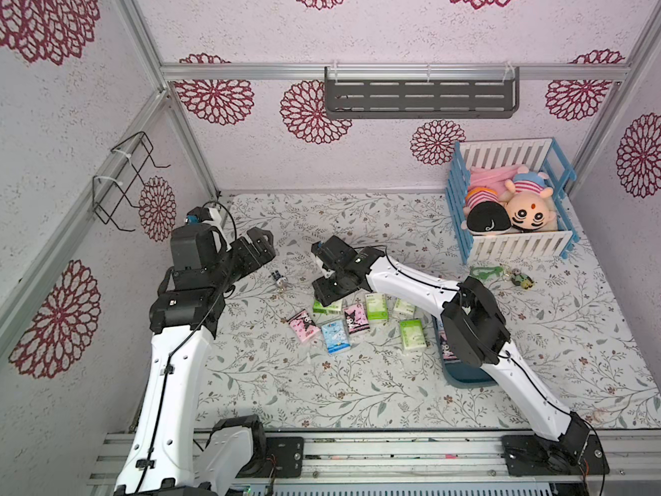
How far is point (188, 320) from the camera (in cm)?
48.9
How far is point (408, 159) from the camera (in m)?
1.205
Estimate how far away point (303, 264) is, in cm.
106.4
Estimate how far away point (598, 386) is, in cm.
84.6
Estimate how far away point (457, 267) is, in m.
1.063
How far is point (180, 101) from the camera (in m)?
1.021
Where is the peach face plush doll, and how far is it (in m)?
(529, 208), 1.002 m
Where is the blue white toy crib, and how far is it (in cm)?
(545, 154), 112.5 cm
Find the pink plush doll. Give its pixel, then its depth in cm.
(487, 184), 114.0 cm
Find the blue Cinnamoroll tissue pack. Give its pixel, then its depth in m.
(336, 336), 0.899 m
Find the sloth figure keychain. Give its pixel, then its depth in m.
(519, 278), 1.014 m
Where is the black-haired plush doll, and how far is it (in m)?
(486, 216), 1.019 m
